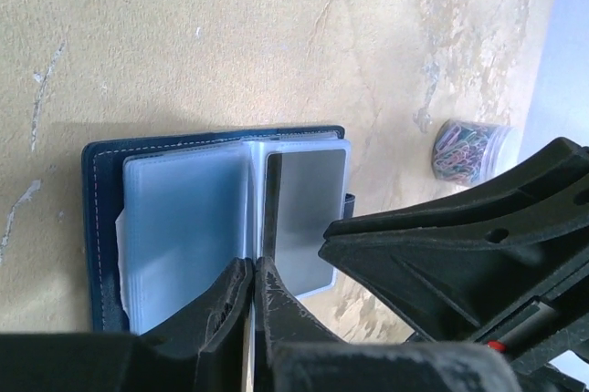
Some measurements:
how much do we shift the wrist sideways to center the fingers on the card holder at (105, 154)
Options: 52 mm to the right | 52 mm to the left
52 mm to the left
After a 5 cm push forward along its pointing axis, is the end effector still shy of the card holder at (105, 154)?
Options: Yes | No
No
